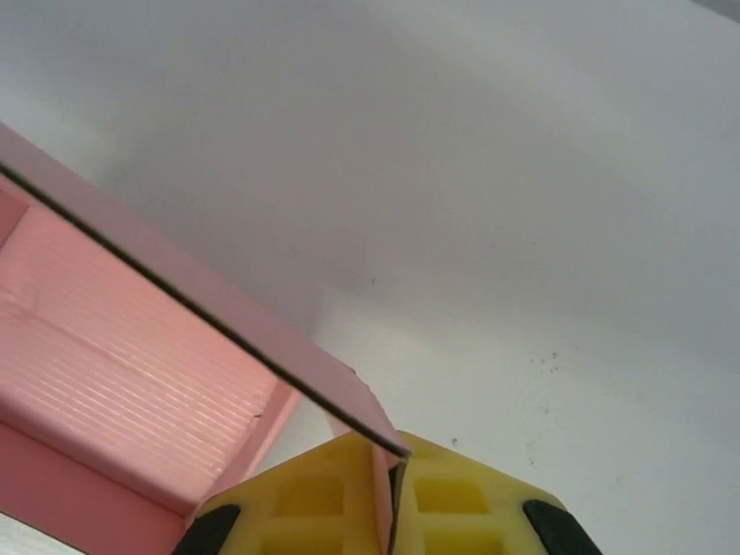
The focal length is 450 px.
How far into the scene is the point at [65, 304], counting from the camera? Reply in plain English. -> The camera is 21.7 cm from the point at [65, 304].
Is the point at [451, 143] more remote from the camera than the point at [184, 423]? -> Yep
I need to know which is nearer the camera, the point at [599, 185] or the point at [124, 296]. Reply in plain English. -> Looks like the point at [124, 296].
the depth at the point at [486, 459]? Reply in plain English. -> The camera is 23.7 cm from the point at [486, 459].
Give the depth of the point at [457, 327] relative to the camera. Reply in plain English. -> Maybe 24.7 cm.
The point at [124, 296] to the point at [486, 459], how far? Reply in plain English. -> ~20.2 cm
